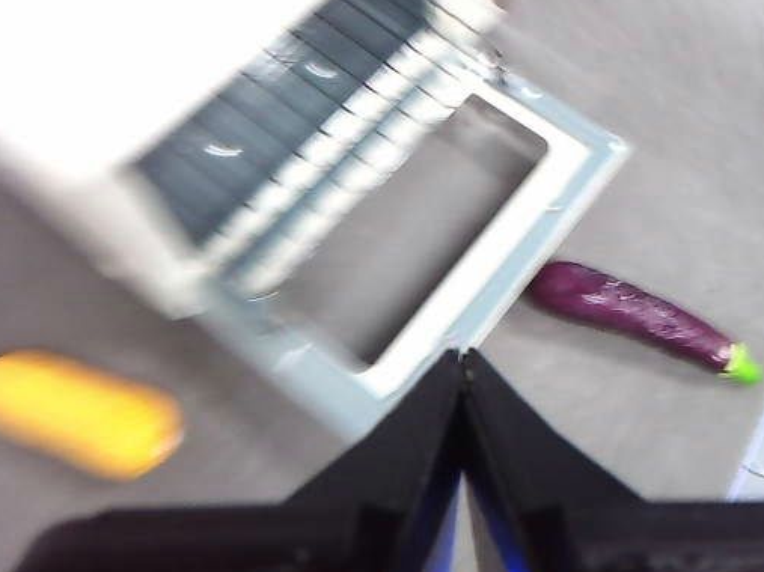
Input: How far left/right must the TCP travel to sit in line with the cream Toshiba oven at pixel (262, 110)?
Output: 5.9in left
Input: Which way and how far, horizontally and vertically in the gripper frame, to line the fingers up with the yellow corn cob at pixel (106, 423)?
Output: 8.2in left and 6.9in down
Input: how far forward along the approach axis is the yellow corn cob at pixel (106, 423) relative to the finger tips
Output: About 9.2in
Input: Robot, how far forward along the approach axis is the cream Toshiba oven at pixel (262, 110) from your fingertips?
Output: About 16.2in
